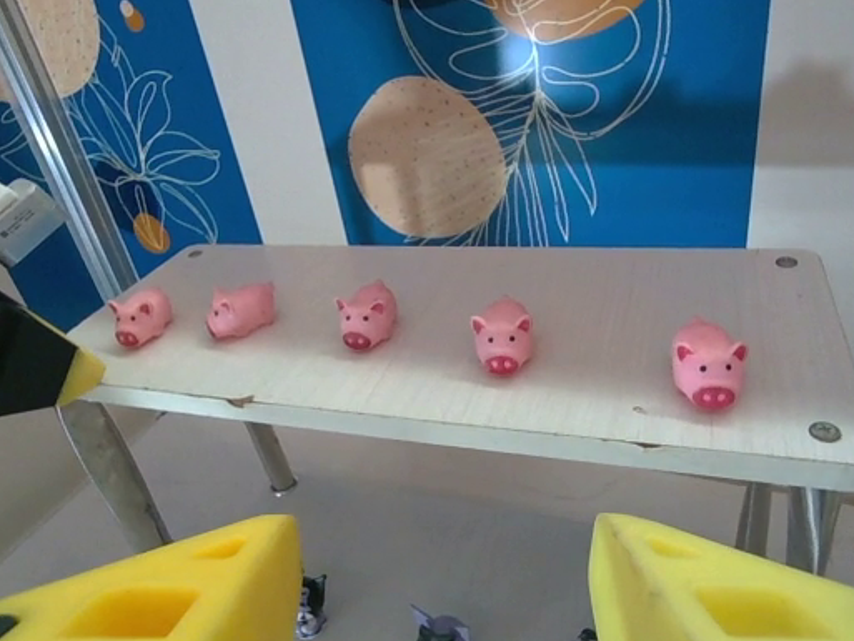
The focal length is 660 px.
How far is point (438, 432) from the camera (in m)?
0.33
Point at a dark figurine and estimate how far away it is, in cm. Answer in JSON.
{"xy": [441, 636], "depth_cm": 47.5}
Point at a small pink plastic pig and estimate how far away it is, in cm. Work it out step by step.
Location: (708, 358)
Edges: (690, 399), (724, 332)
Size in pixels = √((724 - 690)² + (399 - 332)²) = 75 px
Physical size ≈ 3.6 cm
Depth = focal length · physical size / size in pixels = 660 · 3.6 / 75 = 31.7 cm
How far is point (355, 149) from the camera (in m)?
0.68
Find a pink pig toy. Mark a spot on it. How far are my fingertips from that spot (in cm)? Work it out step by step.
Where the fingertips would meet: at (445, 546), depth ≈ 9.4 cm
Pink pig toy: at (245, 308), depth ≈ 42.5 cm
Forward = object depth - fingertip depth = 42.5 - 9.4 = 33.1 cm
Right of the fingertips ≈ -12.5 cm
Down from the fingertips ≈ -3.6 cm
Total distance = √(forward² + right² + down²) = √(33.1² + (-12.5)² + (-3.6)²) = 35.6 cm
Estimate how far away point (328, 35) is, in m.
0.62
